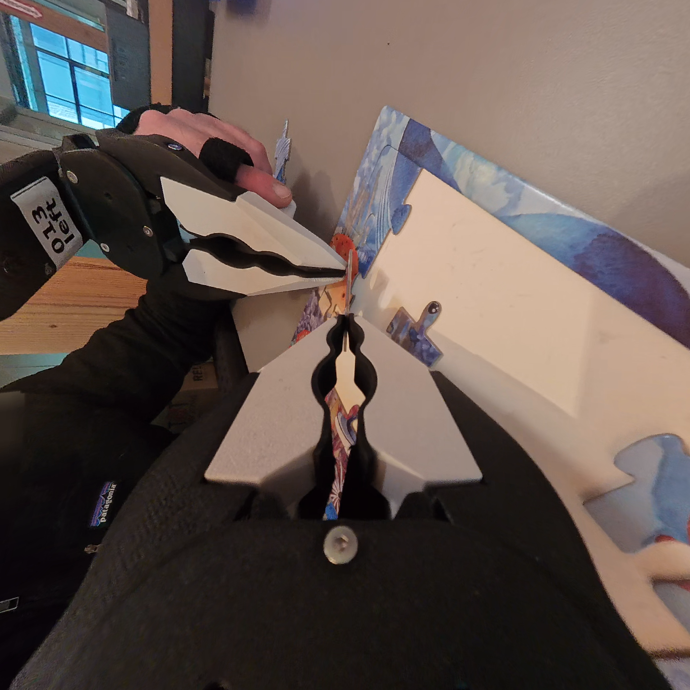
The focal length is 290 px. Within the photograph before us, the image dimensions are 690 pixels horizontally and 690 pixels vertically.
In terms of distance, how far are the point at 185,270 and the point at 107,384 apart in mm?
317

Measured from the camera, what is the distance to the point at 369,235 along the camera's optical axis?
170 mm

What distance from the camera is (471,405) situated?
8.3cm

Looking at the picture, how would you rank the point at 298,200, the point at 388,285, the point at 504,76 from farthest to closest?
the point at 298,200, the point at 388,285, the point at 504,76

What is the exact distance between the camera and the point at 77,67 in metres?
3.888

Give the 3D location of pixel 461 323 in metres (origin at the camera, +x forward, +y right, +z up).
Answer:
(0.122, 0.049, 0.009)

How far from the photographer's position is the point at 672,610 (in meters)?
0.074

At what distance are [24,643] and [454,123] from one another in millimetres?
472

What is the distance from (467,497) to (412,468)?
0.012 meters

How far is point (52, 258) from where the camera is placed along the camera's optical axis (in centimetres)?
15.2

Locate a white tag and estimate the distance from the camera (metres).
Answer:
(48, 224), 0.150 metres

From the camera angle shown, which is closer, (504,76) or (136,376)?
(504,76)

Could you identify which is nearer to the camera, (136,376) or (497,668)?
(497,668)

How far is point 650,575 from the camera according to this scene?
7.7cm

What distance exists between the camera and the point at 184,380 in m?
2.665

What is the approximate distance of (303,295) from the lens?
0.803ft

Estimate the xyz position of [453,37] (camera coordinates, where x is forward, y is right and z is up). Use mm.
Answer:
(121, 45, 128)
